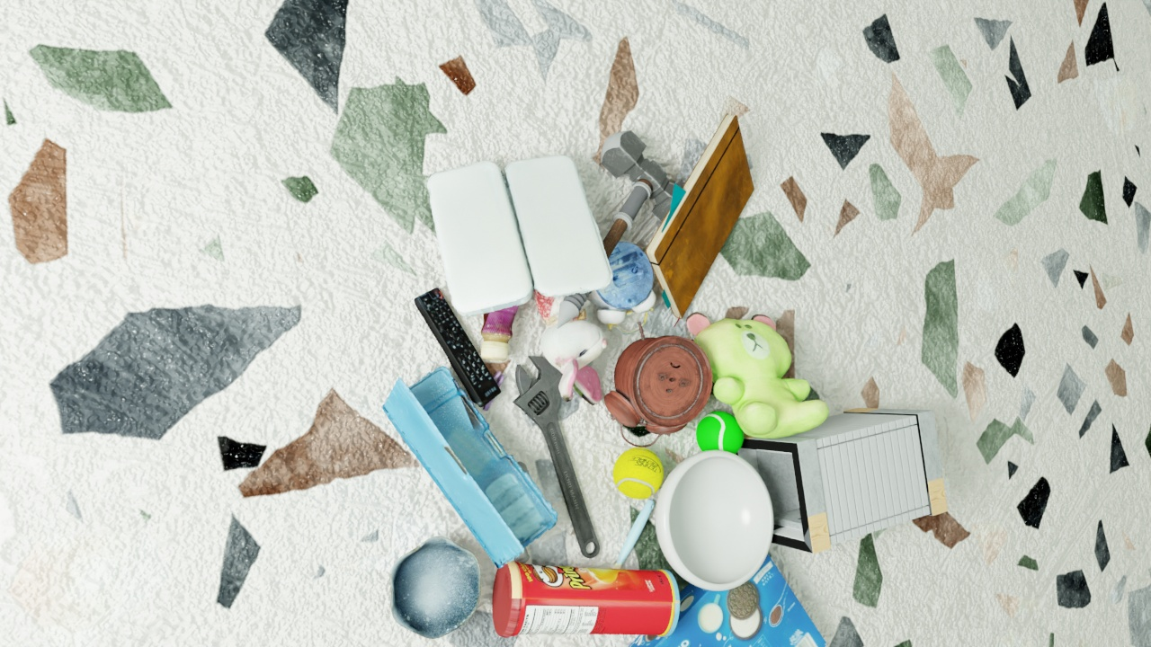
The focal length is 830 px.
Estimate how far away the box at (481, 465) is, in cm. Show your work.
Opposite edges: (397, 380), (523, 552)
Physical size parallel to the image plane ≈ 23.6 cm
Apparent size = √((523 − 397)² + (552 − 380)²) = 213 px
Distance = focal length × physical size / apparent size = 830 × 23.6 / 213 = 92.0 cm
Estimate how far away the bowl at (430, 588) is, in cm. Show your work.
Opposite edges: (435, 537), (435, 638)
Physical size parallel to the image plane ≈ 11.5 cm
Apparent size = 638 − 537 = 101 px
Distance = focal length × physical size / apparent size = 830 × 11.5 / 101 = 94.5 cm
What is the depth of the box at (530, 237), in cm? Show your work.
Opposite edges: (438, 248), (593, 216)
Physical size parallel to the image plane ≈ 18.4 cm
Apparent size = √((593 − 438)² + (248 − 216)²) = 158 px
Distance = focal length × physical size / apparent size = 830 × 18.4 / 158 = 96.7 cm
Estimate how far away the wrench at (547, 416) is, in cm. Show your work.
Opposite edges: (537, 355), (582, 555)
Physical size parallel to the image plane ≈ 26.0 cm
Apparent size = √((582 − 537)² + (555 − 355)²) = 205 px
Distance = focal length × physical size / apparent size = 830 × 26.0 / 205 = 105.3 cm
